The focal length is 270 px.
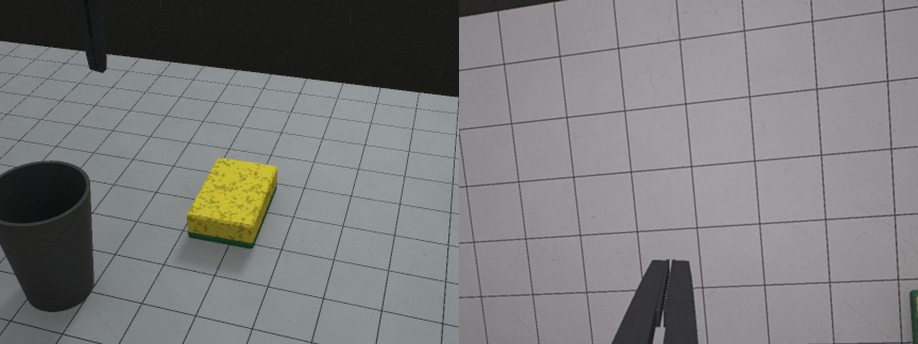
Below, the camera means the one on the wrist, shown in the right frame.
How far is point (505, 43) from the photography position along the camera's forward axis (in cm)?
21.4

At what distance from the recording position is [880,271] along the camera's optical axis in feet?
0.641

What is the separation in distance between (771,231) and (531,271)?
19.6 cm

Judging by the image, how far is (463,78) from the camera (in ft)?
0.719

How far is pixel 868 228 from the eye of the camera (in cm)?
19.4

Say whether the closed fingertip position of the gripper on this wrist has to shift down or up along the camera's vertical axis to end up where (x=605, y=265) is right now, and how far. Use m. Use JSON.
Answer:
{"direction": "down", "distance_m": 0.029}

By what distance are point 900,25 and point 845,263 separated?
0.170 m

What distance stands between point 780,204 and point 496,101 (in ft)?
0.779

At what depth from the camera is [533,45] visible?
0.694ft

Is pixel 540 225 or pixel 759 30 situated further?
pixel 540 225

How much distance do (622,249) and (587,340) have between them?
84 mm

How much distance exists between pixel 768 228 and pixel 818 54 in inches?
5.14

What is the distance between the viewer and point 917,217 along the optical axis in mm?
191

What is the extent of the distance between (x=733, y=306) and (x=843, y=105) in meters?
0.169

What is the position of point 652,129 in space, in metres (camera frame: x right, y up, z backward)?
(-0.027, 0.032, -0.206)

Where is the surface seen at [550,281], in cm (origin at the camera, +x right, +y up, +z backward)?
(-11.4, -9.0, -22.2)

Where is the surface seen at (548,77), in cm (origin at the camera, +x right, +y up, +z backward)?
(-10.9, 7.4, -21.2)

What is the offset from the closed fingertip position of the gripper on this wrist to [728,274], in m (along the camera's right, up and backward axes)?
(0.039, -0.033, -0.074)

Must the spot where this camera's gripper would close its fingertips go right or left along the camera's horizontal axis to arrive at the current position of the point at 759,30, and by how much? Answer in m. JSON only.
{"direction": "right", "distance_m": 0.060}

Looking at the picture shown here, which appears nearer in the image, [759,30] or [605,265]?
[759,30]

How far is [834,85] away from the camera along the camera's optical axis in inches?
7.52

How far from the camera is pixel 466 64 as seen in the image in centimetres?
21.8

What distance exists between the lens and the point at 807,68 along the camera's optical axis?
19.2 centimetres

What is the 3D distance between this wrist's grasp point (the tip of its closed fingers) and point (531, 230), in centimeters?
14.9
